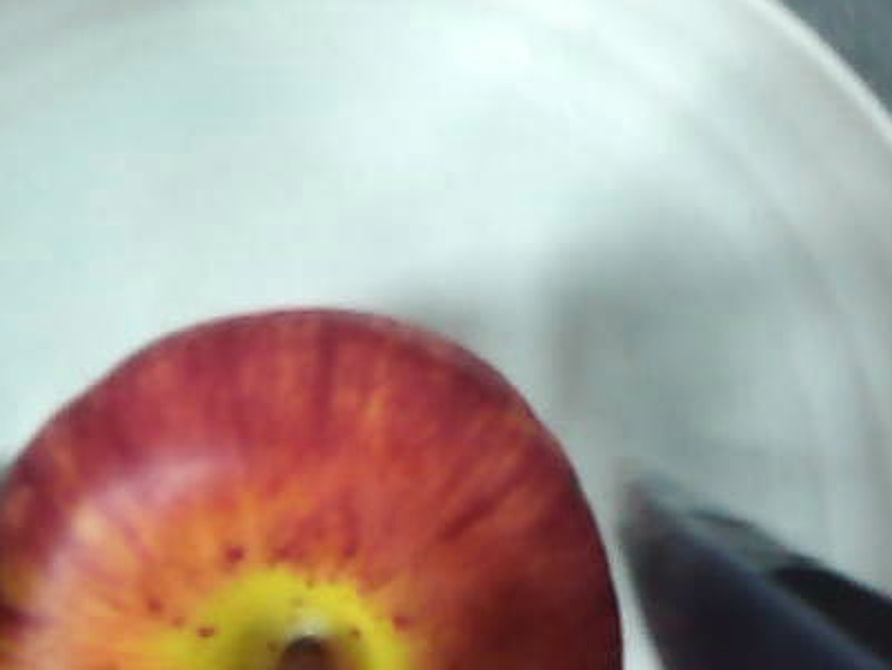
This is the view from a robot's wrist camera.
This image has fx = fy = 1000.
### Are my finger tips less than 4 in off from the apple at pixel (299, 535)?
yes

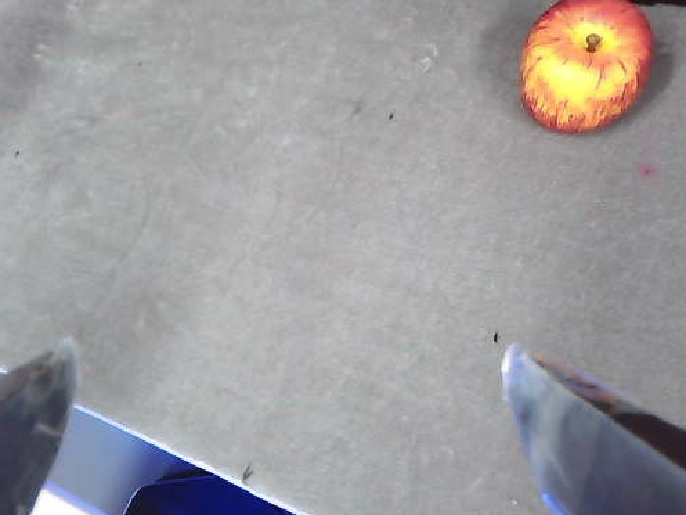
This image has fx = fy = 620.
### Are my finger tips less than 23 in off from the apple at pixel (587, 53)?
yes

